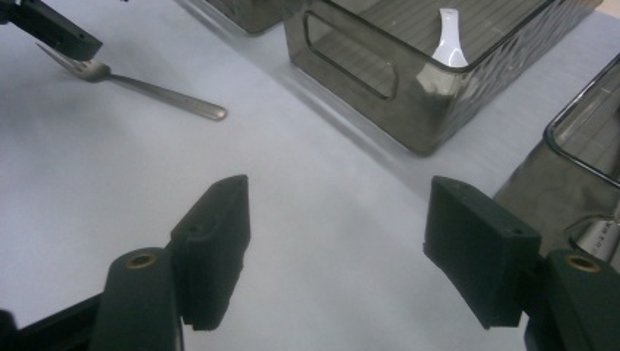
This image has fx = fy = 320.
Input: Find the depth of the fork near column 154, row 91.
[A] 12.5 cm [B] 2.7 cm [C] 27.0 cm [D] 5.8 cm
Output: C
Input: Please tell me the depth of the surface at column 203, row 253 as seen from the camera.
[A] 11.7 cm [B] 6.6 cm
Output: B
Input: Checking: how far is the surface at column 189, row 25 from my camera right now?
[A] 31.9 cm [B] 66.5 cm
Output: A
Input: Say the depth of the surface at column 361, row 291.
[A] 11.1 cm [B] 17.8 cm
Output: B
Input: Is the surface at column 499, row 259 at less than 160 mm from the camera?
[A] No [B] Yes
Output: B
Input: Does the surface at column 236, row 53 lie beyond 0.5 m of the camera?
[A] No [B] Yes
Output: A
